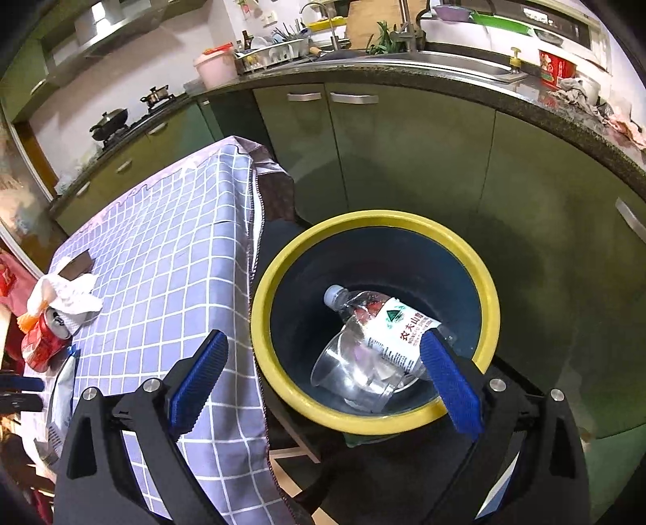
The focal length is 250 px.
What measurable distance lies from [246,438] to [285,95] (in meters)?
0.80

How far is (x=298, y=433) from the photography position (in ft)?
1.79

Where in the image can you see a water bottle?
[384,318]

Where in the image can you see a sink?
[444, 65]

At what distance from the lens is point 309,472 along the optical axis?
59.0 cm

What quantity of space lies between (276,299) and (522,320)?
59.3 cm

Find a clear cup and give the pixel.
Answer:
(355, 371)

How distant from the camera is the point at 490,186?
354 mm

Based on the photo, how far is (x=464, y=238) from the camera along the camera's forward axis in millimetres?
488

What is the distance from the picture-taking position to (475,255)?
0.22m

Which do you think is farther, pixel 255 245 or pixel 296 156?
pixel 296 156

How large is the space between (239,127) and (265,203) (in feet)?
2.56

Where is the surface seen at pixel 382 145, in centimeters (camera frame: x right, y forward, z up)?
(13.9, 50.2, 27.5)

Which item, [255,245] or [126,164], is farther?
[126,164]

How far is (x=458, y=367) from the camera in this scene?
78 millimetres

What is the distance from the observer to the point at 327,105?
534 millimetres

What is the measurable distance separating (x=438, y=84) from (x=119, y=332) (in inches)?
21.94

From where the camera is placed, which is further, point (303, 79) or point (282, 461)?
point (282, 461)

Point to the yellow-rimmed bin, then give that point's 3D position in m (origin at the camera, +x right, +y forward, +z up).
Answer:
(279, 282), at (-0.044, 0.261, -0.017)

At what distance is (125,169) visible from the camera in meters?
1.15

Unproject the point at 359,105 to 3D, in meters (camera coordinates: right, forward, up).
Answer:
(0.086, 0.462, 0.356)
